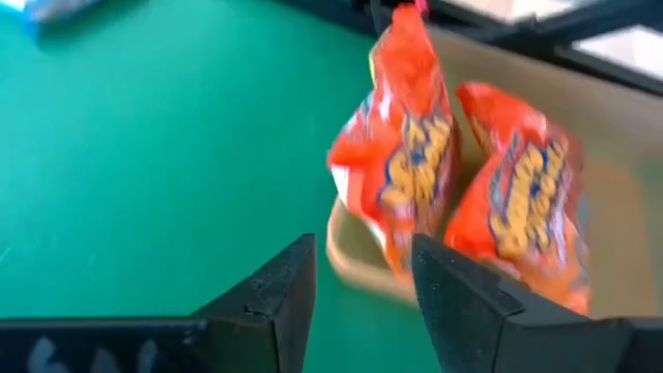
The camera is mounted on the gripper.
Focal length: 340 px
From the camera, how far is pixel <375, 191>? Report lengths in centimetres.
15.8
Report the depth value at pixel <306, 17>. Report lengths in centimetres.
33.4
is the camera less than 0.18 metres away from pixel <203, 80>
Nope.
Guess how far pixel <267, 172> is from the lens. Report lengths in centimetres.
25.2
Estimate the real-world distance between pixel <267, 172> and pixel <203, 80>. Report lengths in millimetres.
107
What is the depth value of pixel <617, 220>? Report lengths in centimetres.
26.1
